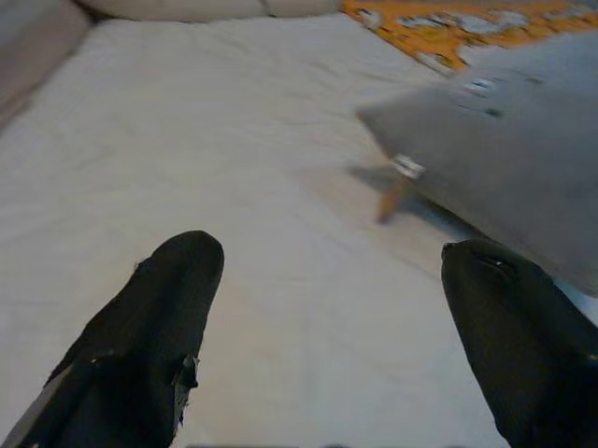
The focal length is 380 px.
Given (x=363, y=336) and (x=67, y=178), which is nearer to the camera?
(x=363, y=336)

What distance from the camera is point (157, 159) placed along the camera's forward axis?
1.617ft

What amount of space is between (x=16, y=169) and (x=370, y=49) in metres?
0.735

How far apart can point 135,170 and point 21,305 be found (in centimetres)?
20.7

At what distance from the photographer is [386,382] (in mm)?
288

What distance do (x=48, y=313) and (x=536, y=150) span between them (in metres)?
0.428

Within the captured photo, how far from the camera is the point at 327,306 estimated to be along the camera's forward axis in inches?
13.05

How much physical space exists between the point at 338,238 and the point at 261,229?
3.18 inches

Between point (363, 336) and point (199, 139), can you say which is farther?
point (199, 139)

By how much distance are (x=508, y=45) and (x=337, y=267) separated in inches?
33.43

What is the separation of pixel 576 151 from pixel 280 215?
276 millimetres

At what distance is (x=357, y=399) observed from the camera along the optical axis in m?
0.279

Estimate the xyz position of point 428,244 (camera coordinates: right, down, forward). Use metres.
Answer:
(0.126, 0.018, 0.391)

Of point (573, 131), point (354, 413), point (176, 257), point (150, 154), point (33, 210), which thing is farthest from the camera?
point (150, 154)

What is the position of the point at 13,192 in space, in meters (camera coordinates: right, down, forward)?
(-0.329, -0.039, 0.428)

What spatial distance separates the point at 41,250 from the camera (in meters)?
0.364

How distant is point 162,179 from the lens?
0.459m

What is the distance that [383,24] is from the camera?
99.4cm

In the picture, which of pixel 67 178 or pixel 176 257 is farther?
pixel 67 178

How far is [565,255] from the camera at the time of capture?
30.4 centimetres

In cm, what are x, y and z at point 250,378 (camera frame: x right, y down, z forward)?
(-4.0, 11.2, 28.3)

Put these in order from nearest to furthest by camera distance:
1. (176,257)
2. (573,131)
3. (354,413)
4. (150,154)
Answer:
(176,257)
(354,413)
(573,131)
(150,154)

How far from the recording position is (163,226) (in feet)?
1.301
